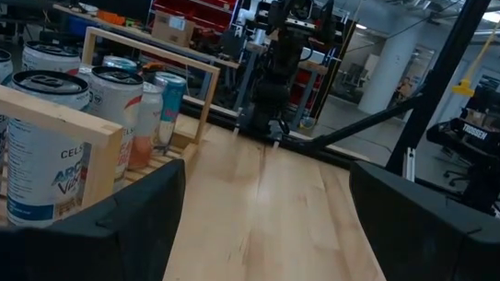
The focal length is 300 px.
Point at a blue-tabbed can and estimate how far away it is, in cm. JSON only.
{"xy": [167, 80], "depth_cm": 47.5}
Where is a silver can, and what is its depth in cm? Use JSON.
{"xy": [46, 56], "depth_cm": 31.9}
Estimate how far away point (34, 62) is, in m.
0.316
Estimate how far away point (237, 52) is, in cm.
283.3
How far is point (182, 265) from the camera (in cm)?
31.5
